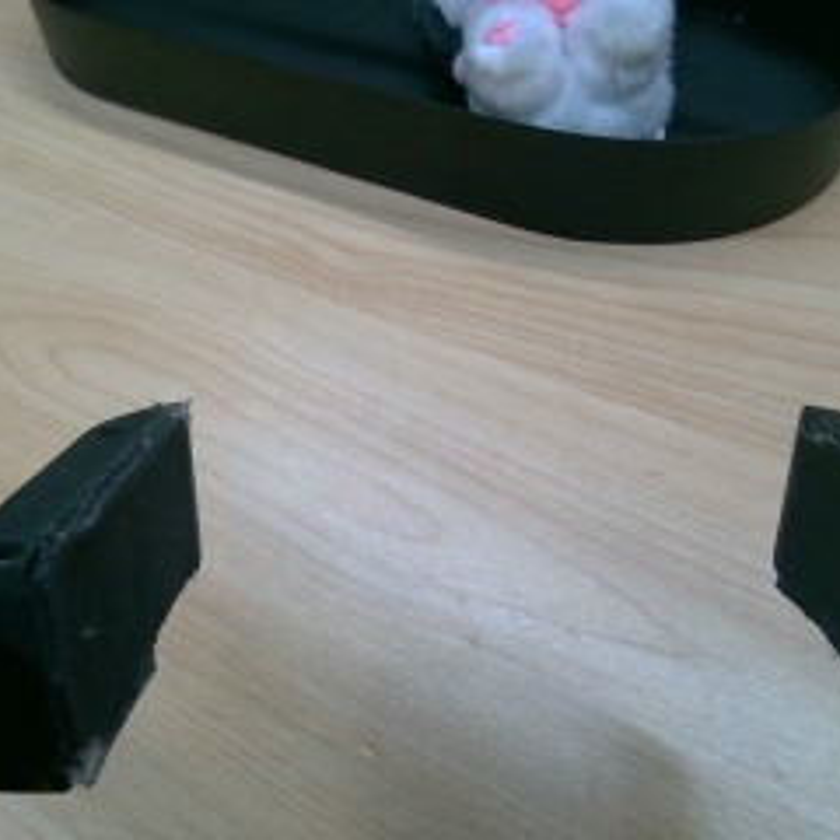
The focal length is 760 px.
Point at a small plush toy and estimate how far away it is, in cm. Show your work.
Position in the image: (565, 61)
Edge pixels: (453, 70), (670, 70)
Span in the image = 670 - 453 = 217 px
Actual span ~ 5.7 cm
Distance from the camera = focal length * actual span / span in the image = 760 * 5.7 / 217 = 20.0 cm
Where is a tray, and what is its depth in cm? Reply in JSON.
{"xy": [306, 78], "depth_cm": 20.5}
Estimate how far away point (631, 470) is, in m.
0.154
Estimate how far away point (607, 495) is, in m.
0.150
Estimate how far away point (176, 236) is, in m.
0.206
